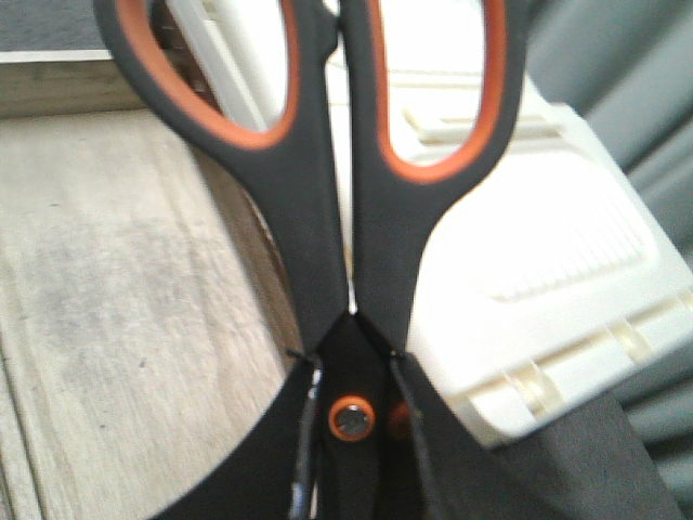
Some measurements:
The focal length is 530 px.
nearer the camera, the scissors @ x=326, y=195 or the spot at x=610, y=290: the scissors @ x=326, y=195
